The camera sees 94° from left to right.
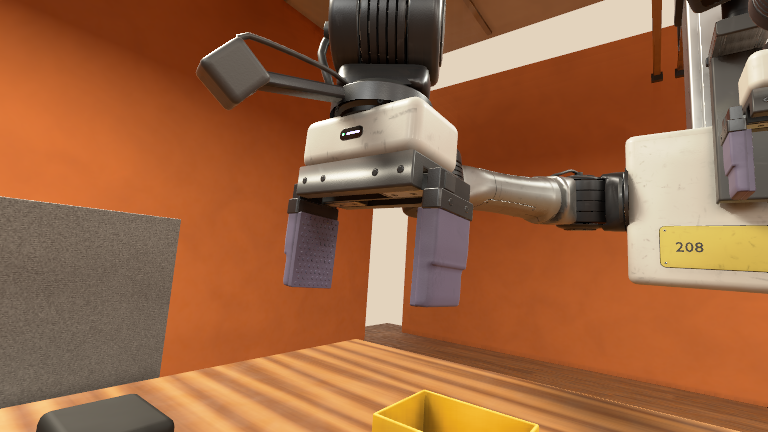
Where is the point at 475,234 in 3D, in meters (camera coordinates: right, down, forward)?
(1.112, 0.225, 4.347)

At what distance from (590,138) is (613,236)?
1042 mm

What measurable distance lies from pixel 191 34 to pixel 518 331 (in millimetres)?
4100

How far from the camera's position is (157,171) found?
8.135 feet

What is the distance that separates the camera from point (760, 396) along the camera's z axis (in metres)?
2.765

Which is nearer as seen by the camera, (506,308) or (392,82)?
(392,82)

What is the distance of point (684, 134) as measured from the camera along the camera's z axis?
2.023 feet

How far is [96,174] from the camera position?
2.207 metres

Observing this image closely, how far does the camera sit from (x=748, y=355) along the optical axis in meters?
2.834

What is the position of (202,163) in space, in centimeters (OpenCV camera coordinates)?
(-138.5, -40.1, 272.9)

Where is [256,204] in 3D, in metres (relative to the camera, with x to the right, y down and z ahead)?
(-1.102, -0.099, 3.090)

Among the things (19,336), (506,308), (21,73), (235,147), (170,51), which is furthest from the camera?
(506,308)

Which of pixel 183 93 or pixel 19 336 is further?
pixel 183 93

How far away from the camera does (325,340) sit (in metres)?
3.687

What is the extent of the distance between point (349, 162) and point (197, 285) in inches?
112.91

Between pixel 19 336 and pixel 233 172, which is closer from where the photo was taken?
pixel 19 336

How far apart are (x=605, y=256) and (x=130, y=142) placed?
410.7 centimetres

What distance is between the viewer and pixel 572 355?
3557 millimetres

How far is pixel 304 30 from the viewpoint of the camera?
3572 millimetres

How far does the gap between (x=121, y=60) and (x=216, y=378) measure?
2.661 m

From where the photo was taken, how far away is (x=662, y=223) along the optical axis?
24.30 inches

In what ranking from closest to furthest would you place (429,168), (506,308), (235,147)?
(429,168), (235,147), (506,308)

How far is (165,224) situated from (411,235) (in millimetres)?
4017
